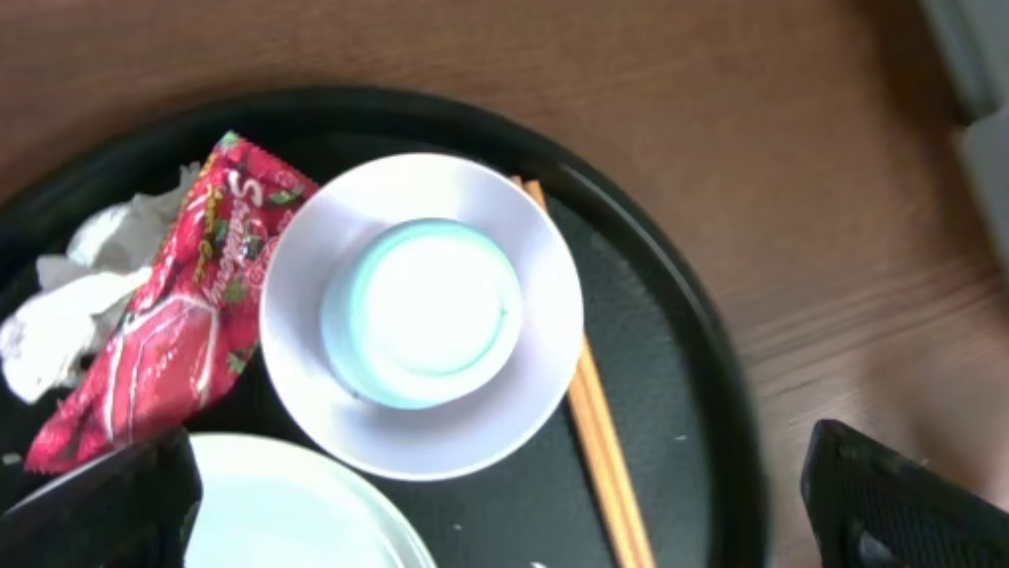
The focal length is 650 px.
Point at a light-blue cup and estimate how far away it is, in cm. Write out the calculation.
Position in the image: (422, 299)
Edges: (421, 220), (421, 406)
Size in the image = 406 - 220 = 186 px
Physical size ≈ 5.8 cm
Depth = focal length × physical size / size in the image = 650 × 5.8 / 186 = 20.3 cm
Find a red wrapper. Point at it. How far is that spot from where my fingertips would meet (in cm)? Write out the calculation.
Where the fingertips would meet: pixel (499, 458), depth ≈ 9.5 cm
Red wrapper: pixel (173, 359), depth ≈ 24.3 cm
Forward = object depth - fingertip depth = 24.3 - 9.5 = 14.8 cm
Right of the fingertips ≈ -12.6 cm
Down from the fingertips ≈ 1.5 cm
Straight-line distance = √(forward² + right² + down²) = √(14.8² + (-12.6)² + 1.5²) = 19.5 cm
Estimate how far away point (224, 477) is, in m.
0.247
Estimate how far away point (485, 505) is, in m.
0.278
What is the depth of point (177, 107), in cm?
28.0
